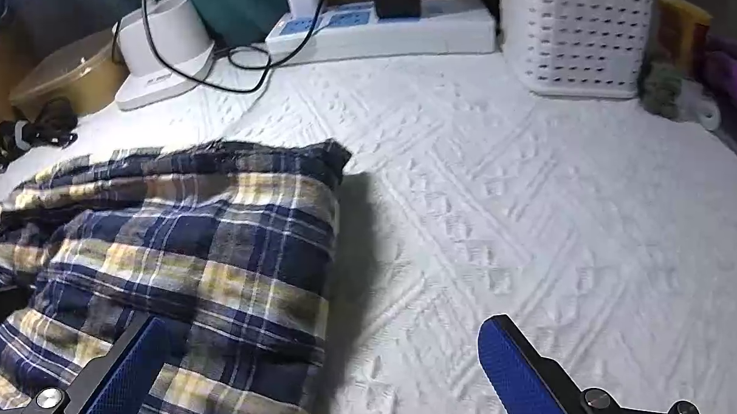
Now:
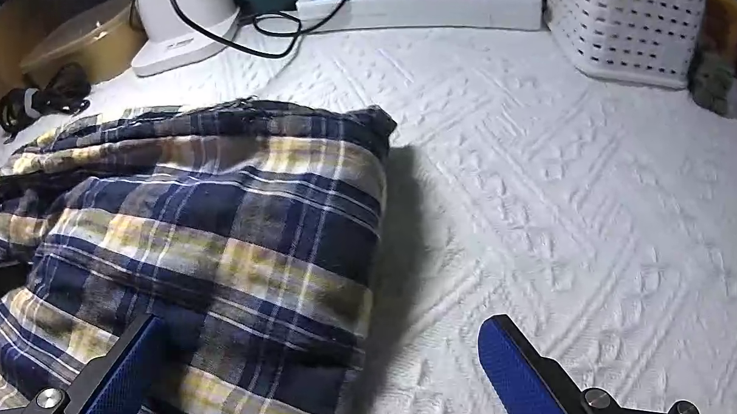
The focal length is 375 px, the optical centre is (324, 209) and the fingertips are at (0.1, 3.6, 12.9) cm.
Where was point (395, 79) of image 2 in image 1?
[355, 110]
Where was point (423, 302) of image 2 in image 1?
[374, 308]
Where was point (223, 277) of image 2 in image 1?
[204, 292]
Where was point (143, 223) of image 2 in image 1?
[136, 250]
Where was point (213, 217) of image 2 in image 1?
[194, 243]
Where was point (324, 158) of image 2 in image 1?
[284, 190]
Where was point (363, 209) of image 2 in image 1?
[317, 233]
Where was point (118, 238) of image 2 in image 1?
[115, 263]
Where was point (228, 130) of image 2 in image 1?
[203, 169]
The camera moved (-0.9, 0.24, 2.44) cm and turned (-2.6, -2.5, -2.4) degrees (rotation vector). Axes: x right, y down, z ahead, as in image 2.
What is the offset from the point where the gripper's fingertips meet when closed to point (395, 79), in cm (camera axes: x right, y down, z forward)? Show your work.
In image 1: (355, 110)
Lens distortion: too large to triangulate
Depth: about 20.9 cm
Right of the camera: about 4.2 cm
Down from the camera: about -7.7 cm
Offset = (right, down, depth) - fingertips = (4.2, -7.7, 20.9) - (0.1, 3.6, 12.9) = (4.1, -11.3, 8.0) cm
Would closing now pinch that exact spot? no
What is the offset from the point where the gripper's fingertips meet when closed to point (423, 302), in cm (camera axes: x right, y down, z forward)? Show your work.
In image 1: (374, 308)
Lens distortion: small
With the camera's turn undone = (374, 308) rotated by (2.6, 2.5, 2.4) degrees = (386, 293)
Parallax in x = 386 - 423 = -37 px
Pixels from centre = 386 - 324 = 62 px
Depth = (focal length * move right - pixels from centre * move ahead) / parallax = (375 * (-0.9) - 62 * 2.44) / (-37) = (-337.5 - 151.28) / (-37) = -488.78 / (-37) = 13.2 cm
Right of the camera: about 3.6 cm
Down from the camera: about 3.4 cm
Offset = (right, down, depth) - fingertips = (3.6, 3.4, 13.2) - (0.1, 3.6, 12.9) = (3.5, -0.2, 0.3) cm
Would closing now pinch that exact spot? maybe
